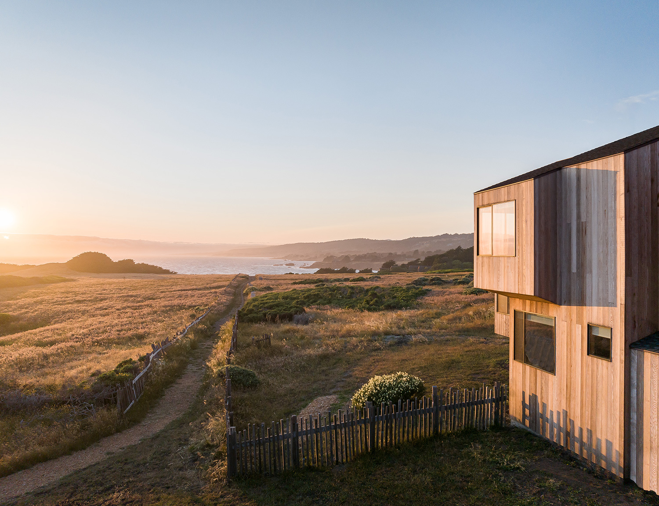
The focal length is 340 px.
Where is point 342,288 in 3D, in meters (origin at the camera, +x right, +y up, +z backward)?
(1.69, -4.68, -44.25)

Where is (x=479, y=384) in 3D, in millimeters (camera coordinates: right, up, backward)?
(5526, -4845, -12500)

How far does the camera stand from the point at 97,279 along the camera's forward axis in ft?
236

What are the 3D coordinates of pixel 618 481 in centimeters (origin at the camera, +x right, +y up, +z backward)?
(588, -465, -689)

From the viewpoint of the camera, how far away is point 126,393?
11.9 metres

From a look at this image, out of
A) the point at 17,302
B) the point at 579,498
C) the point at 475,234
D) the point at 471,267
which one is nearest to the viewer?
the point at 579,498

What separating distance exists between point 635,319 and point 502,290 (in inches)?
102

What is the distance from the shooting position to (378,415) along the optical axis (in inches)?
338

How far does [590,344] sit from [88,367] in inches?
733

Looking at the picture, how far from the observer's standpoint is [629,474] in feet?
22.4

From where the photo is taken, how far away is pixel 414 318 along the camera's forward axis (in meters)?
25.9

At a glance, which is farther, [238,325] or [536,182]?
[238,325]

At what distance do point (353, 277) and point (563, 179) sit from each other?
62.8 meters

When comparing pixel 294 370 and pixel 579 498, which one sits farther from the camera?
pixel 294 370

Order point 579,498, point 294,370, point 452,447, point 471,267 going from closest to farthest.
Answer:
point 579,498 → point 452,447 → point 294,370 → point 471,267

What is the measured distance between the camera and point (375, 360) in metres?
16.5

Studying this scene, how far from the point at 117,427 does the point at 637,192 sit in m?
15.1

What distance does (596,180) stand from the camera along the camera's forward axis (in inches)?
288

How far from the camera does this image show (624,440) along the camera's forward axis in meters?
6.71

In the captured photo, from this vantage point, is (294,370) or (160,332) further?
(160,332)

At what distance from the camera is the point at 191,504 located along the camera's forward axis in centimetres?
698

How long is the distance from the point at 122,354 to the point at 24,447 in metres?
8.71

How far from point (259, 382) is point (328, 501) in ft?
23.9
